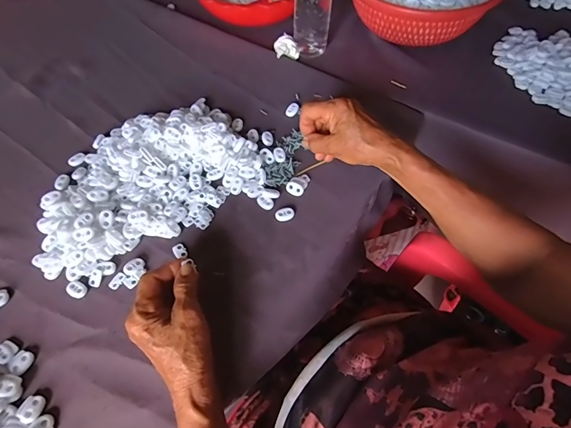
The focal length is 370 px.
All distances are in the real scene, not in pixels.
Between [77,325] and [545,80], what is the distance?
2.334 feet

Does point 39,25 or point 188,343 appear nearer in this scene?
point 188,343

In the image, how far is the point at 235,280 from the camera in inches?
15.58

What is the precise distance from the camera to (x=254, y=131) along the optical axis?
1.664 ft

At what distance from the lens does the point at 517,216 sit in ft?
1.212

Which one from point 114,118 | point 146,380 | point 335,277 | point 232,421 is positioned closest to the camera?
point 146,380

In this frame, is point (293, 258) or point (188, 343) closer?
point (188, 343)

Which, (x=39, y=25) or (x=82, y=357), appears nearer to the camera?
(x=82, y=357)

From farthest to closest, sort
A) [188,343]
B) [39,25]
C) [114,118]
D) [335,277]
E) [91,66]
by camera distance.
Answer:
[39,25]
[91,66]
[114,118]
[335,277]
[188,343]

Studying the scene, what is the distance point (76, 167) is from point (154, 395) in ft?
1.018

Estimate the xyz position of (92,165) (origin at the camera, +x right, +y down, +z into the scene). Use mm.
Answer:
(-251, -63, 478)

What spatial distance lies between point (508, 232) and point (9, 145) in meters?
0.630

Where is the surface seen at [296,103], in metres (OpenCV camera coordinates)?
(0.016, -0.161, 0.537)

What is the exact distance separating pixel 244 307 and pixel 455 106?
1.406 ft

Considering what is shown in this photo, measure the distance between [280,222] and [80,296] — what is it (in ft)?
0.750

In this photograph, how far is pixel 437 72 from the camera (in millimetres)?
591

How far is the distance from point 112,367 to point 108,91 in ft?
1.374

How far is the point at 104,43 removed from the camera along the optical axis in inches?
25.00

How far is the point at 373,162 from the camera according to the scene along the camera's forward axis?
409 mm

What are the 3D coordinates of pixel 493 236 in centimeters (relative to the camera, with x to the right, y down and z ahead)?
(21.1, 2.3, 37.3)

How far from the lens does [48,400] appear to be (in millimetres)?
336

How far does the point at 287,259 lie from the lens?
41.0 centimetres

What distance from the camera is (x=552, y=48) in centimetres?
58.9
